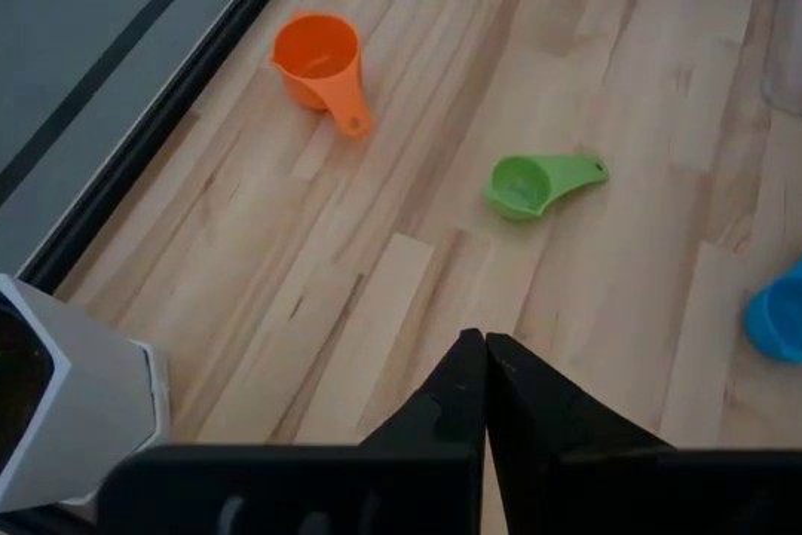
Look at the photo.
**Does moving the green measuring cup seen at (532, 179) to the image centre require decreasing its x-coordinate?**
yes

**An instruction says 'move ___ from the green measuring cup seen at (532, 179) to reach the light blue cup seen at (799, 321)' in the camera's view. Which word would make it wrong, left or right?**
left

